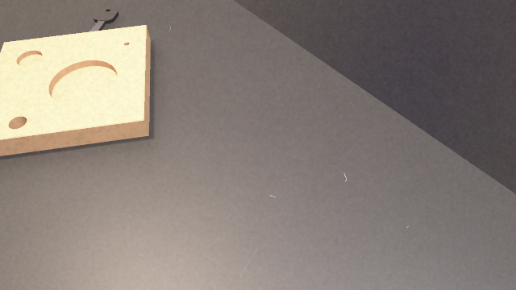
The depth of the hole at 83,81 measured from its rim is 0.2 inches.
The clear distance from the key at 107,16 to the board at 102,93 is 0.5 inches.
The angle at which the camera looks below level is 49°.
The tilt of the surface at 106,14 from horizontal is 2°.
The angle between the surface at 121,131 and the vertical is 0°.
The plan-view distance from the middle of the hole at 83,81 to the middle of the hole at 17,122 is 1.9 inches.
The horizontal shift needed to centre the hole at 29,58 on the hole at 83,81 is 2.1 inches.
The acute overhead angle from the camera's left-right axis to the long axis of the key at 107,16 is 78°.
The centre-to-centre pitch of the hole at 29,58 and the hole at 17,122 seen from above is 2.6 inches.
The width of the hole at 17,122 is 0.4 inches.
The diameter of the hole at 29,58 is 0.7 inches.
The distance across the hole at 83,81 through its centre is 1.8 inches.
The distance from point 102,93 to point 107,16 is 4.1 inches.
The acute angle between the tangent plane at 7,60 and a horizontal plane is 0°.
